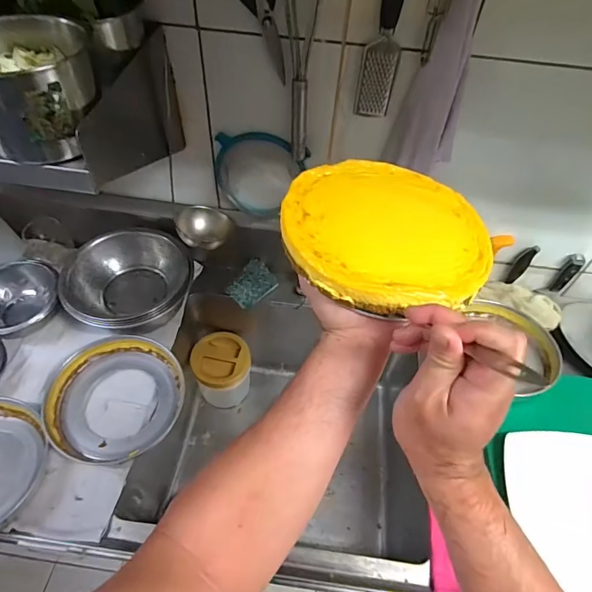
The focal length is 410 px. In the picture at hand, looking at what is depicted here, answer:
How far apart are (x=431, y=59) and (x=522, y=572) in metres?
0.62

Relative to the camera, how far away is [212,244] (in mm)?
833

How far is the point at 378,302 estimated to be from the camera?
35.4 centimetres

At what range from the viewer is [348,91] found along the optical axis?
2.209 feet

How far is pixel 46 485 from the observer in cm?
67.1

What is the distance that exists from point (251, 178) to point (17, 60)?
381 mm

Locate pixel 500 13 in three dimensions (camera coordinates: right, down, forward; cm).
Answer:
(36.4, -50.2, 73.6)

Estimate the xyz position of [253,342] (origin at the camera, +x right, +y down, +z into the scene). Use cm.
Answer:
(-11.4, 12.5, 111.4)

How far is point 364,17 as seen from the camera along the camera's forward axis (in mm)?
573

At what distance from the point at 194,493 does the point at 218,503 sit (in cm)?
2.1

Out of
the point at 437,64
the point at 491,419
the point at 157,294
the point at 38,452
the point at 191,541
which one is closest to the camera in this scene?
the point at 491,419

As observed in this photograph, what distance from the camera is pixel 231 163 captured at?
2.500 ft

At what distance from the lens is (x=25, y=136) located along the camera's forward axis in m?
0.47

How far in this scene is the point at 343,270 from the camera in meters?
0.36

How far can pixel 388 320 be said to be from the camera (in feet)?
1.24

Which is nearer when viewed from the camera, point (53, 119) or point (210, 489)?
point (210, 489)

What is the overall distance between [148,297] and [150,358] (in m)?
0.15

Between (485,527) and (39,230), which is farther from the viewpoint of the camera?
(39,230)

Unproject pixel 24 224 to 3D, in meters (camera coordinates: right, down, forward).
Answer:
(-0.597, -0.158, 0.910)

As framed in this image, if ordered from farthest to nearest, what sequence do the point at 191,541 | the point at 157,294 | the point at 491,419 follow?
1. the point at 157,294
2. the point at 191,541
3. the point at 491,419

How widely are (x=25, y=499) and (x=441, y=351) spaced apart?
0.69m

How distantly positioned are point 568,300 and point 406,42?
2.318 ft

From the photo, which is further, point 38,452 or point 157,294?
point 157,294
